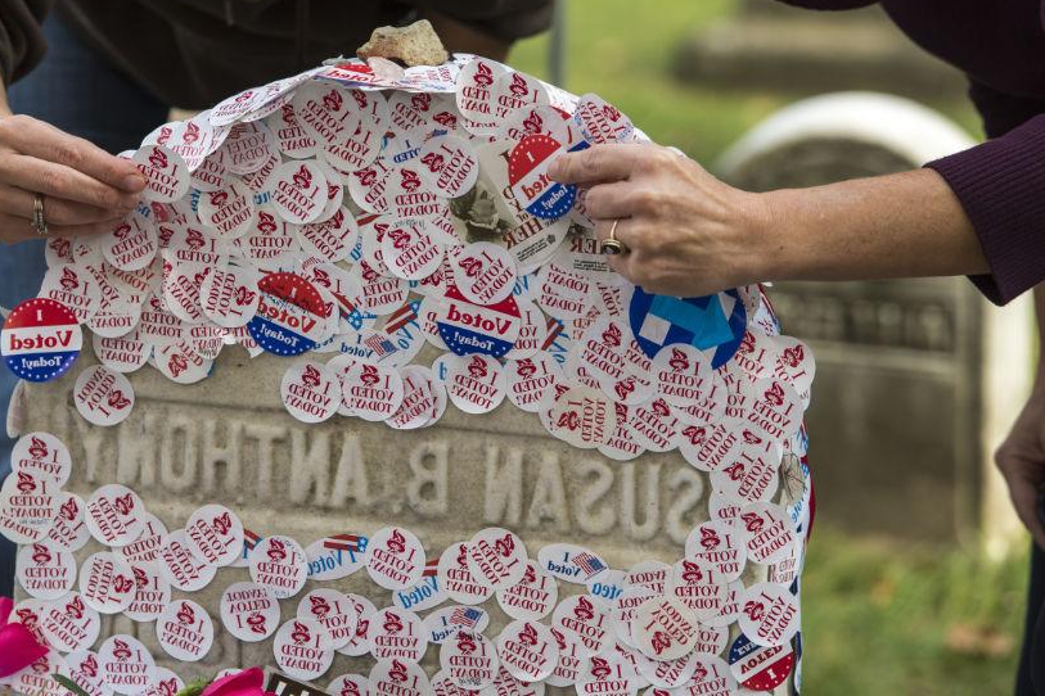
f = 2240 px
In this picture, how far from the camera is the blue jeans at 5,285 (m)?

Looks like 1.734 m.

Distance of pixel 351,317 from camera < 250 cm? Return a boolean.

true

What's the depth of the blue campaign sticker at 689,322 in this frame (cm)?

Looks like 136.3 cm.

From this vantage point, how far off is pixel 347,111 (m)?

About 1.386 m.

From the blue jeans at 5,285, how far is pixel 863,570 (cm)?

Estimated: 123.1 cm.

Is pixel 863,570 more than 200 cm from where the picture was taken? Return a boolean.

true

